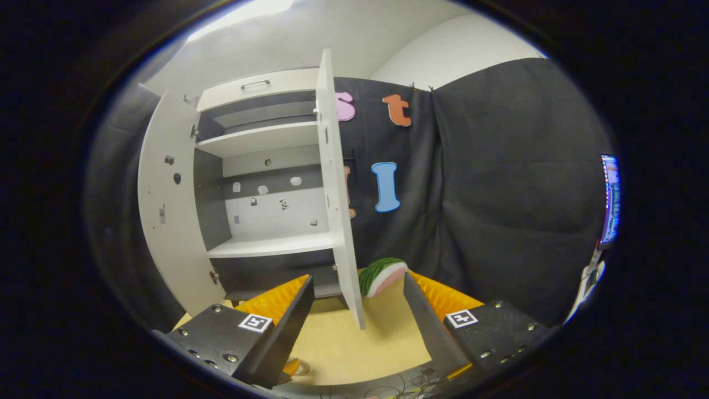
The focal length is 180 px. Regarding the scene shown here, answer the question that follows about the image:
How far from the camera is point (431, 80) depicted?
1107 mm

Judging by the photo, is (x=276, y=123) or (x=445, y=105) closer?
(x=276, y=123)

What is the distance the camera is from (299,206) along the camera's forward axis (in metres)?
0.785

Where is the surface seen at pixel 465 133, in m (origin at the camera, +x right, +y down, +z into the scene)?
(0.696, -0.506, 0.884)

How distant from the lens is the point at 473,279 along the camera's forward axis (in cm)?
87.6

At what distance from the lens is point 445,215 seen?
1.106m

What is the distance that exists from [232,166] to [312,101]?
19.55 inches

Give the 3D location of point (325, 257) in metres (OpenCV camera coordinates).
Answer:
(-0.154, 0.316, 0.872)

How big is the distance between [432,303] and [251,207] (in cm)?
83.0

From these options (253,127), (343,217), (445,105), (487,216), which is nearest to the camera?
(343,217)

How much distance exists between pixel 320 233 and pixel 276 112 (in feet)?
2.162

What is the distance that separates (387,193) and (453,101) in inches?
35.21

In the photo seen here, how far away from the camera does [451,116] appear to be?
37.09 inches

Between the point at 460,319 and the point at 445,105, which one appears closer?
the point at 460,319

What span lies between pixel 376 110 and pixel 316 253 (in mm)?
994

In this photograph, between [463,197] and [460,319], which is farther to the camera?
[463,197]

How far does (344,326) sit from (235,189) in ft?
2.636

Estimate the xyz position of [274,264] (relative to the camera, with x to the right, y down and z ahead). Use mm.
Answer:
(-403, 345, 774)

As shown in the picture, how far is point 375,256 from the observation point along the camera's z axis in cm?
101.2

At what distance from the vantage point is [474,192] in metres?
0.896

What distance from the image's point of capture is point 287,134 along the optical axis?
578 mm

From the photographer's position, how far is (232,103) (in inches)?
17.01

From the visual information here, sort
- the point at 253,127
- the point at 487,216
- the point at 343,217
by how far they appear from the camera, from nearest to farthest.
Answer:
the point at 343,217 → the point at 253,127 → the point at 487,216
